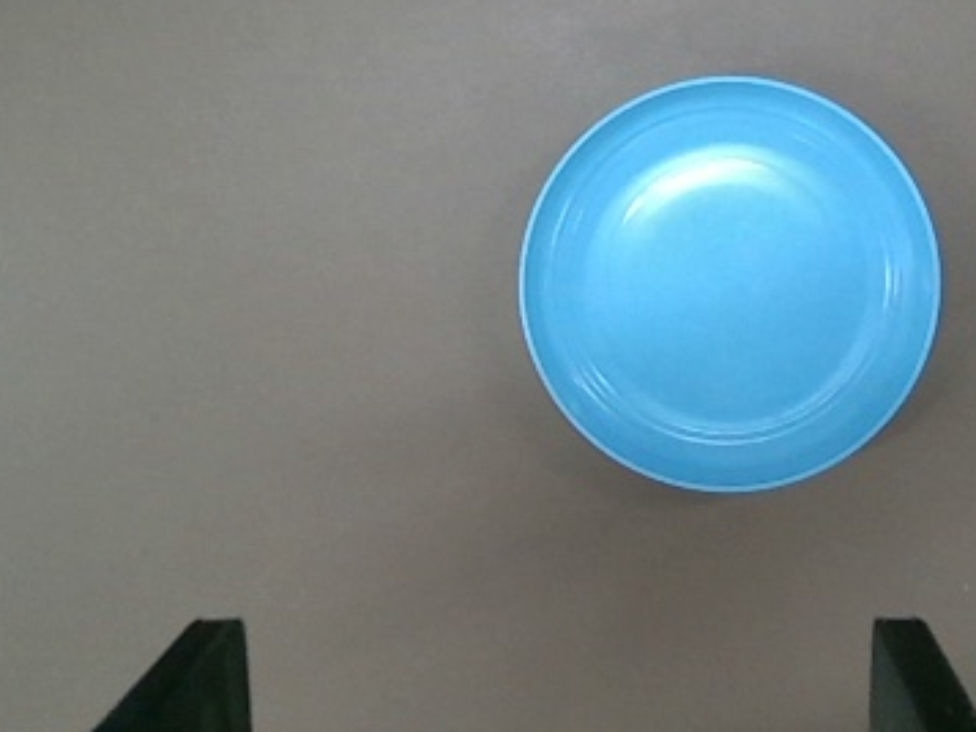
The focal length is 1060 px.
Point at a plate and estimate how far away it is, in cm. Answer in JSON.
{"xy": [734, 277], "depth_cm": 52.0}
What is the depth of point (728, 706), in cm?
54.3
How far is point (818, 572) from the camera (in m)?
0.54
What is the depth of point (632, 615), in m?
0.54
